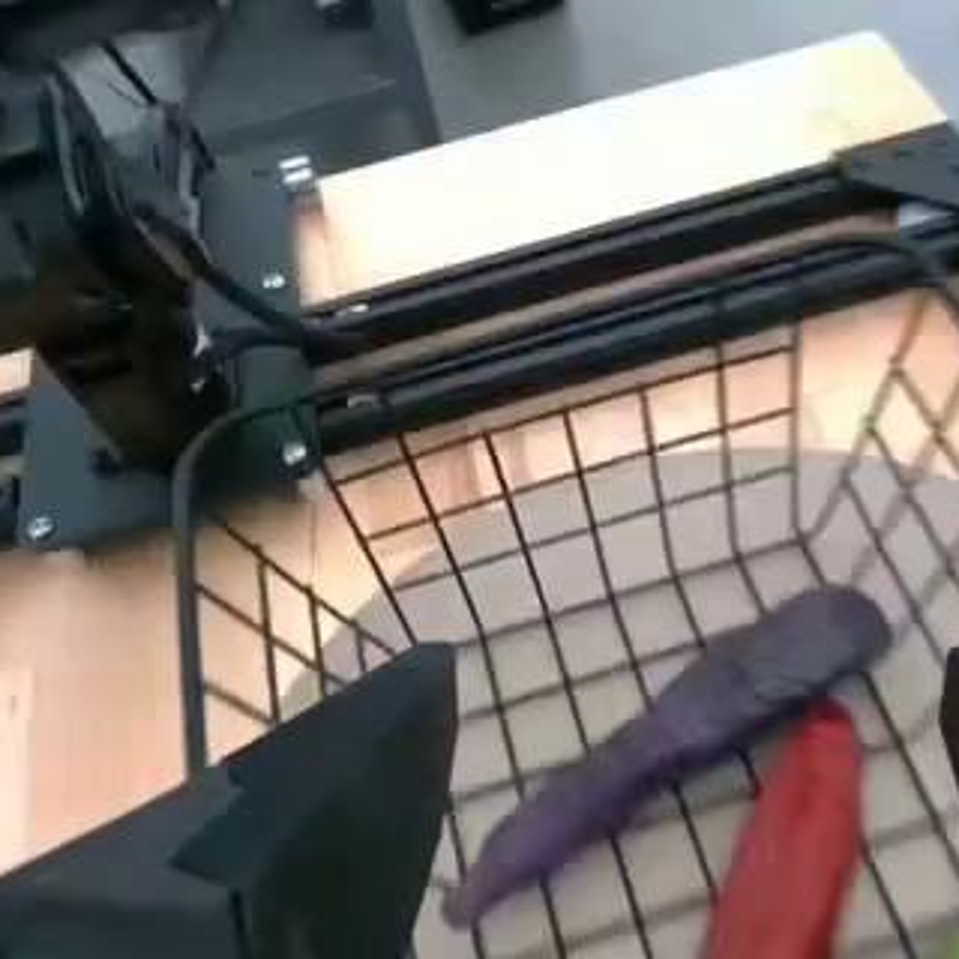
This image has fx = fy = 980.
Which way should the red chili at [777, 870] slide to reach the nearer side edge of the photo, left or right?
Right.
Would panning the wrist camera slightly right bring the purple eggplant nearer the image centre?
Yes.
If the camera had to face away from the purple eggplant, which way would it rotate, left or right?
Left.
